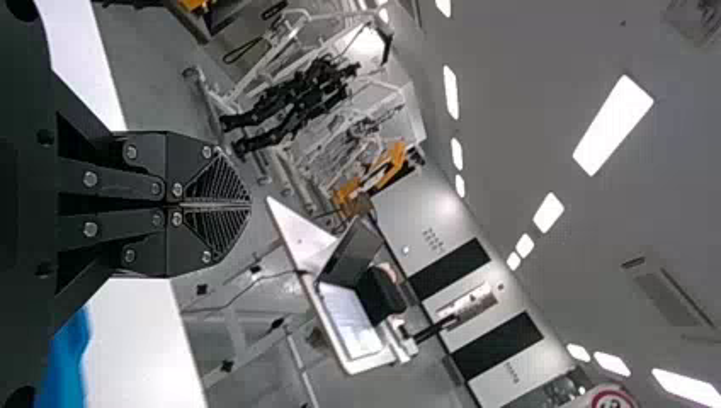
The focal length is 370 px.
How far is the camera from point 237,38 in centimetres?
499.1

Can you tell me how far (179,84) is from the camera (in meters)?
3.067

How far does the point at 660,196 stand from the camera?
277.1 centimetres

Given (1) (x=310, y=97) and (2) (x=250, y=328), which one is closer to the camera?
(2) (x=250, y=328)

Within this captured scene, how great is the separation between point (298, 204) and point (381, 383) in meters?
2.118

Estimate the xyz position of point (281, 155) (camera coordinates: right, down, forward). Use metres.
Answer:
(-1.084, -0.597, 4.716)

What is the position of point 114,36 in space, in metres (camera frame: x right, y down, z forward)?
(-1.744, -1.151, 2.537)

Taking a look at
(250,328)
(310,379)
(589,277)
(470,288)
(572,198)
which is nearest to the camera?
(250,328)

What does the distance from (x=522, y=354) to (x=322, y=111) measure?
295.87 inches

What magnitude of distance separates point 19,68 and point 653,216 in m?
3.767

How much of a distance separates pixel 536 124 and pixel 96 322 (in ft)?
13.980

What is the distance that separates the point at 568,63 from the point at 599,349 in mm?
5310

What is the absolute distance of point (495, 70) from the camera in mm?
4133

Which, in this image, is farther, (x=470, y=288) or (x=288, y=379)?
(x=470, y=288)

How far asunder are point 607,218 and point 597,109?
1.310 m

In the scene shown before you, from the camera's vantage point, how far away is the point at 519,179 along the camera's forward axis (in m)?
5.295

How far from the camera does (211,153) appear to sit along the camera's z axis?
15.3 cm

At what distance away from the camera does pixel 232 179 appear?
0.533ft

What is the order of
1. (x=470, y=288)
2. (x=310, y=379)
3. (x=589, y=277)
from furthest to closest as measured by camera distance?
(x=470, y=288)
(x=589, y=277)
(x=310, y=379)

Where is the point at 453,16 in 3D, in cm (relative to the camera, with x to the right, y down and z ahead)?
(102.6, -220.5, 434.6)

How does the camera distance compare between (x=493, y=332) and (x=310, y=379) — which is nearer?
(x=310, y=379)

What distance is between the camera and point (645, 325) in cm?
414.4

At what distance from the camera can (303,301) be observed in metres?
2.959
